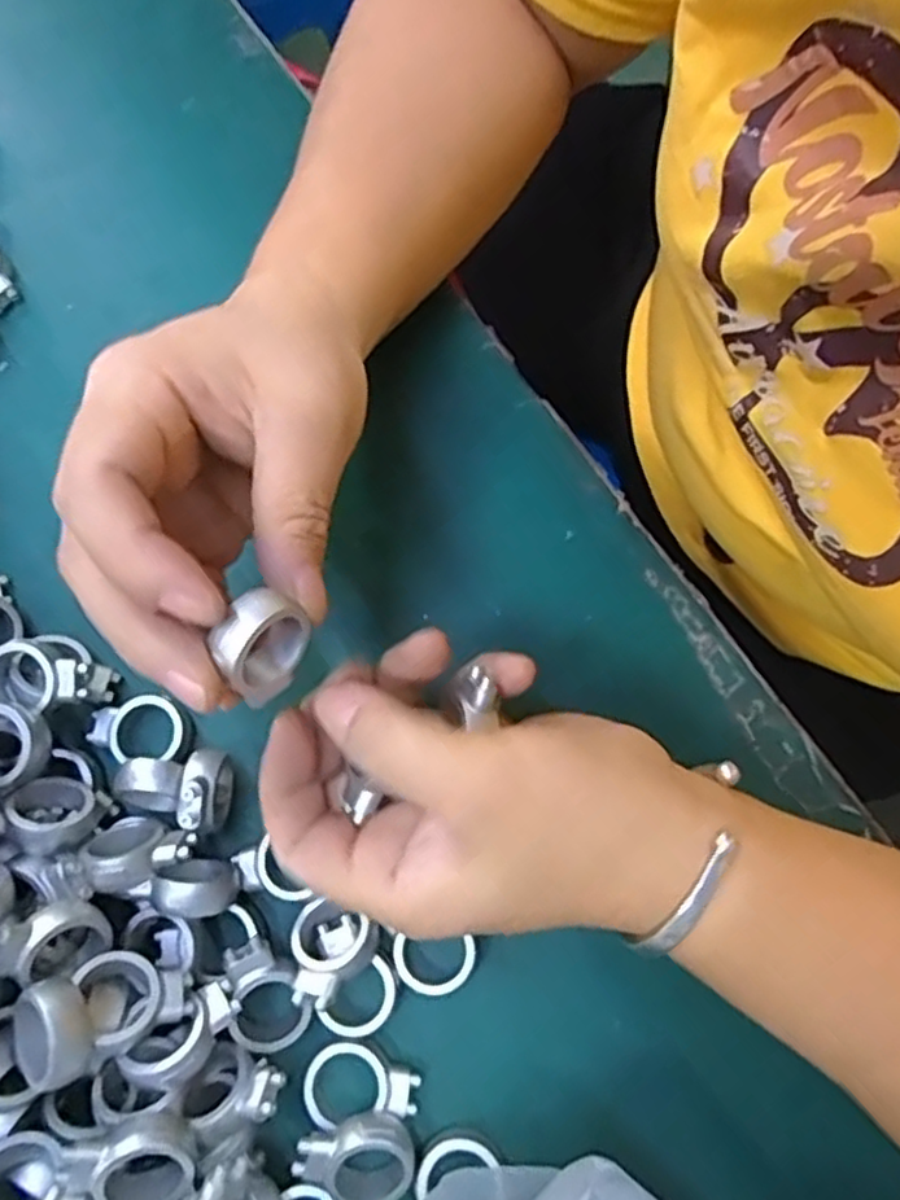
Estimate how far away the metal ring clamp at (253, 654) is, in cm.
20.2
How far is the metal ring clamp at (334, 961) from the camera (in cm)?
25.1
